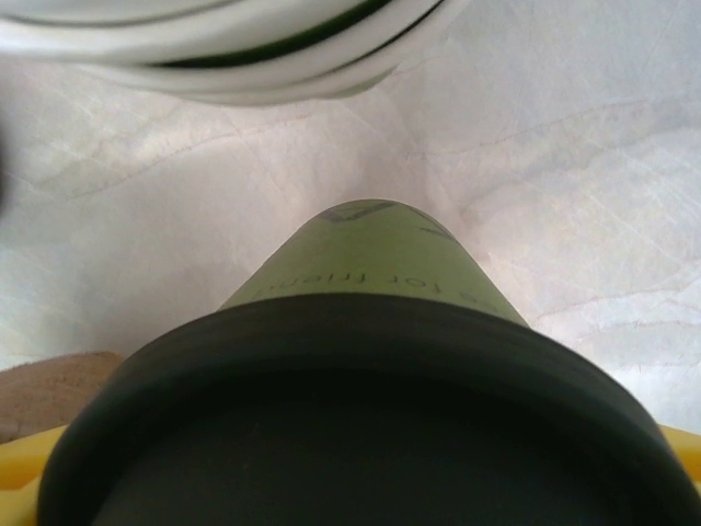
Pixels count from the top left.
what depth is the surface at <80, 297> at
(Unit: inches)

Roughly 8.0 in.

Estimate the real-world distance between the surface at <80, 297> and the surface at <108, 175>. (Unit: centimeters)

Roughly 6.1 cm.

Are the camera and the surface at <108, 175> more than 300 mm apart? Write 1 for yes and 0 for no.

0

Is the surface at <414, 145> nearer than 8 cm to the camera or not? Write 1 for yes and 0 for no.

0

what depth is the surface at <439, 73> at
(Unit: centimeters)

Roughly 16.5 cm.

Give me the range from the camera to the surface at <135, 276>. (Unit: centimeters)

Roughly 19.8 cm.

